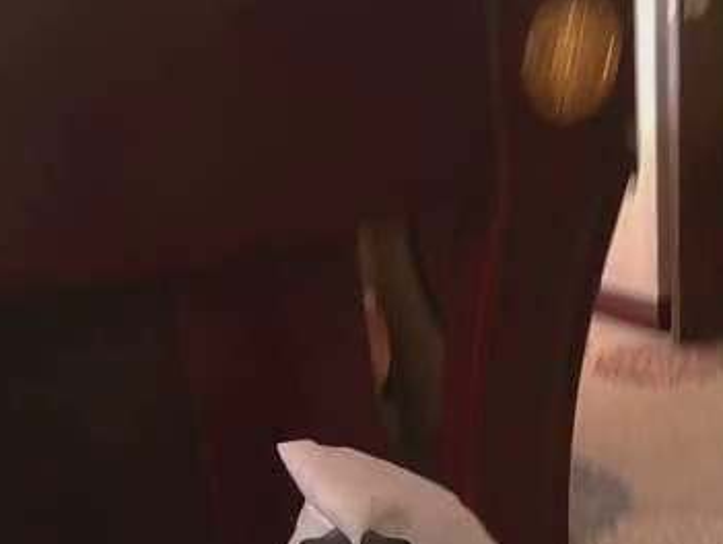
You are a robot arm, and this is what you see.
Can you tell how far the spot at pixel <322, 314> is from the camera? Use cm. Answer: approximately 80.0 cm
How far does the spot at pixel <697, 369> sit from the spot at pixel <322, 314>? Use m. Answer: approximately 1.327 m
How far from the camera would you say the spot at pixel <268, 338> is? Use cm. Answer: approximately 78.6 cm
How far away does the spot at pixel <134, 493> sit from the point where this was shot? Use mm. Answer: approximately 764 mm
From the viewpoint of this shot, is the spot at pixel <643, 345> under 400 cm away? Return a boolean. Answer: true
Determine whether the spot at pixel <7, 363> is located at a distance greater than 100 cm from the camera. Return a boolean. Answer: false
